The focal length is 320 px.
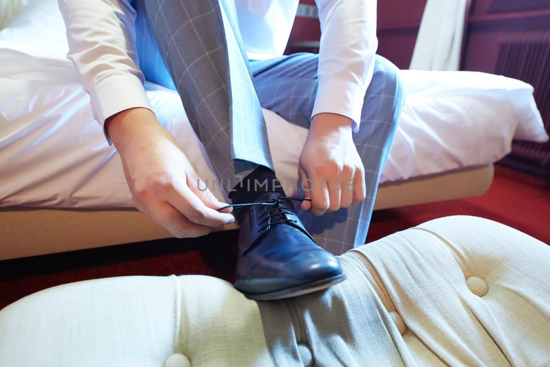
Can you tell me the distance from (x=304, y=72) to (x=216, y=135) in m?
0.29

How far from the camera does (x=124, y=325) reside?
30 cm

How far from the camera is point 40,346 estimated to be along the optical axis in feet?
0.91

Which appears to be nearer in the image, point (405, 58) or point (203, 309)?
point (203, 309)

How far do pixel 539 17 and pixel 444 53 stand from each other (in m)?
0.45

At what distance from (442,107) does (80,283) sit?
88 centimetres

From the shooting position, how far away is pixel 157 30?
0.53m

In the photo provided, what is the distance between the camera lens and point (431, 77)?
948 millimetres

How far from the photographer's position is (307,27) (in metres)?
2.11

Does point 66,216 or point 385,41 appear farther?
point 385,41

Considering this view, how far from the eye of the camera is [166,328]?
31 centimetres

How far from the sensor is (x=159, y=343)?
0.30 m

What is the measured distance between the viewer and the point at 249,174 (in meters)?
0.49

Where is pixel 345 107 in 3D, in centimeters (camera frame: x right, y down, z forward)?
(12, -13, 54)

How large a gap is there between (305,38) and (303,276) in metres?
2.10

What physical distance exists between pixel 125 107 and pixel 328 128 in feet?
1.04

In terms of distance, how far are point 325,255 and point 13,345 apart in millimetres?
303

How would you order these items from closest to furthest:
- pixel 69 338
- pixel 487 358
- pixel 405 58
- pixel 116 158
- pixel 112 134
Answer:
pixel 69 338, pixel 487 358, pixel 112 134, pixel 116 158, pixel 405 58

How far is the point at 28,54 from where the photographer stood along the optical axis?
2.40 ft

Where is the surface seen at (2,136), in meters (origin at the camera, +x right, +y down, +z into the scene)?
(-0.46, -0.08, 0.53)

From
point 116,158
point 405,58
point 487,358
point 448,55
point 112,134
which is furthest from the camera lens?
point 405,58

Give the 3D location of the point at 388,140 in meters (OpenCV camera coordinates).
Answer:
(0.23, -0.08, 0.63)

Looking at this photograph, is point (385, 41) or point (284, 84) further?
point (385, 41)
